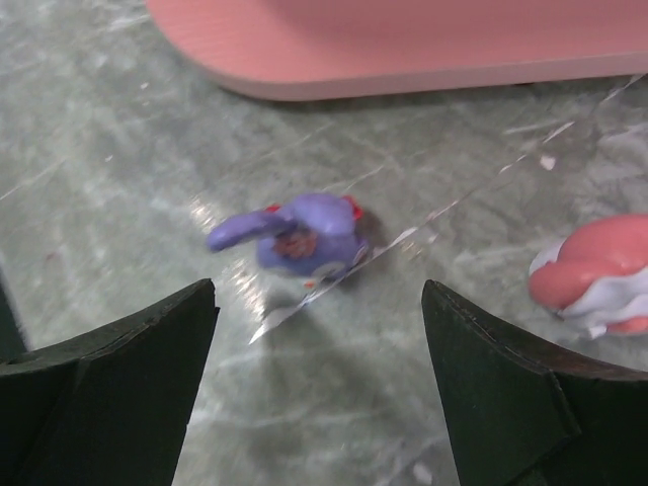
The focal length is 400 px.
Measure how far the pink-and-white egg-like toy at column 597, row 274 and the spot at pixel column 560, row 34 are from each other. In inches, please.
4.0 in
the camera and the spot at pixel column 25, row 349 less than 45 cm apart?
Yes
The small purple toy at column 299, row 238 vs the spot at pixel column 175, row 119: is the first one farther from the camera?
No
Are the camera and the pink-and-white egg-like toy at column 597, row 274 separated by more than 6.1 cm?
Yes
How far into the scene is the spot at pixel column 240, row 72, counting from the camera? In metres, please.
0.177 m
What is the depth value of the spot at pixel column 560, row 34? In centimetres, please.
15.8 cm
